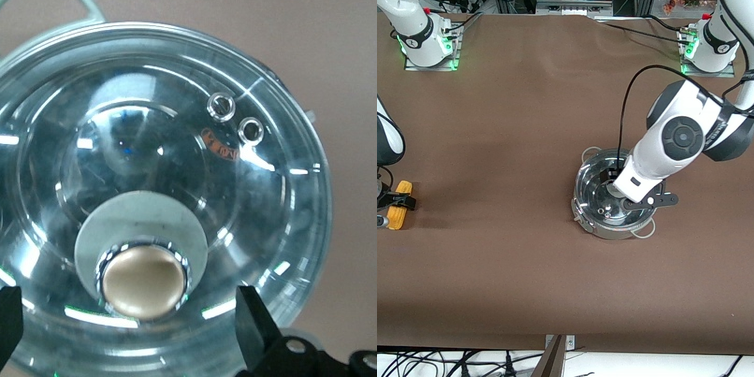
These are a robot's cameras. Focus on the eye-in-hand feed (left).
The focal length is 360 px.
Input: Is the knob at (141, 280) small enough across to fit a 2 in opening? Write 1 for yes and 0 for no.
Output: 0
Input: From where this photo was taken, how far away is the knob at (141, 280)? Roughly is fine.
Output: 7 in
